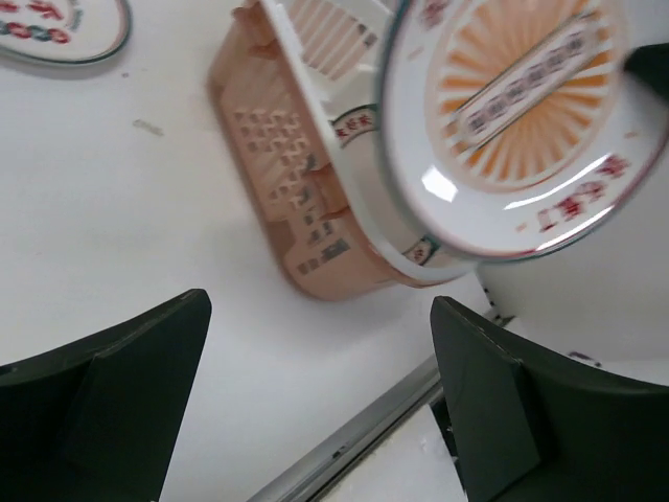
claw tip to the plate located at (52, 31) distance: 43.9 centimetres
